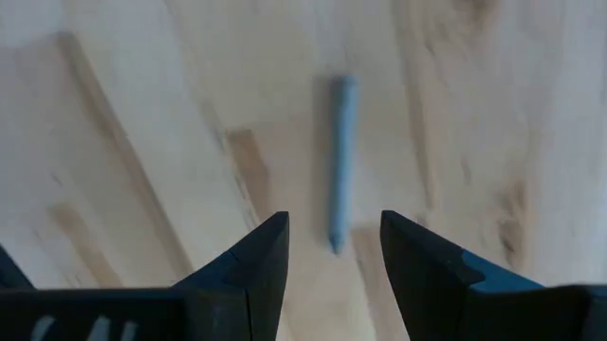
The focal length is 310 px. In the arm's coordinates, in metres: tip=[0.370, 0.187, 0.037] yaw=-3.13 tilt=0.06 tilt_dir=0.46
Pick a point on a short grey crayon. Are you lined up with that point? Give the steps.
Short grey crayon: at (340, 146)
Spot straight below the gripper: (336, 178)
Offset right in the image ≈ 0.001 m
Offset up in the image ≈ 0.016 m
Image right, in the arm's axes = (cos(yaw), sin(yaw)) = (cos(-3.13), sin(-3.13)) = (-1.000, -0.012)
Image up, in the arm's axes = (-sin(yaw), cos(yaw)) = (0.012, -1.000)
Move = offset right · image right + offset up · image up = 0.001 · (-1.000, -0.012) + 0.016 · (0.012, -1.000) = (-0.001, -0.016) m
New position = tip + move = (0.370, 0.187) + (-0.001, -0.016) = (0.369, 0.171) m
Distance to move = √((-0.001)² + (-0.016)²) = 0.016 m
Lined up (within 0.02 m)? 0.016 < 0.02, so yes
